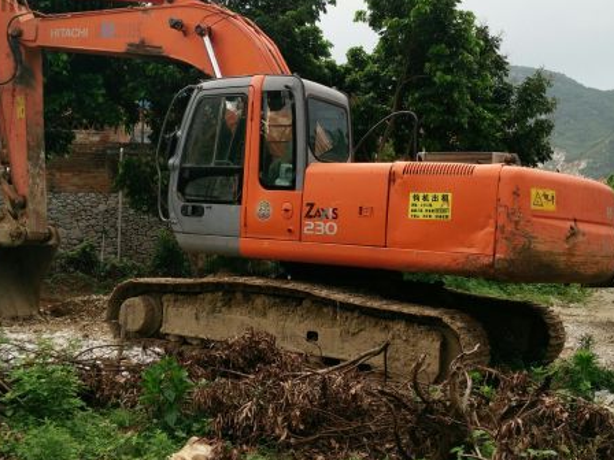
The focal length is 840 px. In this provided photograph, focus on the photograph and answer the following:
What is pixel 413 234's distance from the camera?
6480mm

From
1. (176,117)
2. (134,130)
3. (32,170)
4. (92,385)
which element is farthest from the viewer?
(134,130)

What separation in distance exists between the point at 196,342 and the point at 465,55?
9.59 metres

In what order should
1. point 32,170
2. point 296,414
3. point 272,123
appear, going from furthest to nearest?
1. point 32,170
2. point 272,123
3. point 296,414

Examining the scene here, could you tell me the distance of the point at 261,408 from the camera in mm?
5150

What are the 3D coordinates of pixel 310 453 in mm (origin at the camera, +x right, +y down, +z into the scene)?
(21, 1320, 4925)

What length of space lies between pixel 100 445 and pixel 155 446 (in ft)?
1.42

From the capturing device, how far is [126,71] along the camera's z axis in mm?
15119

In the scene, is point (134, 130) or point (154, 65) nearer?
point (154, 65)

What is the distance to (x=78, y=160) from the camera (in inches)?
724

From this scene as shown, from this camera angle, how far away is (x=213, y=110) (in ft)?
25.0

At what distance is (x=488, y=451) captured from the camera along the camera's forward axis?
4.25 meters

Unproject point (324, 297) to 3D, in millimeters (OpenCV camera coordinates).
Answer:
(142, 561, 6920)

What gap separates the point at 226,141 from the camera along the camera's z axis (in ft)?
24.5

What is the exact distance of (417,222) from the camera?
21.2ft

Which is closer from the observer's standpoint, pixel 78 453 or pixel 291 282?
pixel 78 453

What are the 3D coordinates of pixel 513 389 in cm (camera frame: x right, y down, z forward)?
(121, 94, 489)

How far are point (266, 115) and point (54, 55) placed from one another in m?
7.88

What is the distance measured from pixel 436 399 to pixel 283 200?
287cm

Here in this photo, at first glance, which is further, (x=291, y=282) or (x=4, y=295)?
(x=4, y=295)

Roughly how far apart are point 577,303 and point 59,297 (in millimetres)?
9822

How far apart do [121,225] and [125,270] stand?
2042mm

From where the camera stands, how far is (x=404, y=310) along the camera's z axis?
645 centimetres
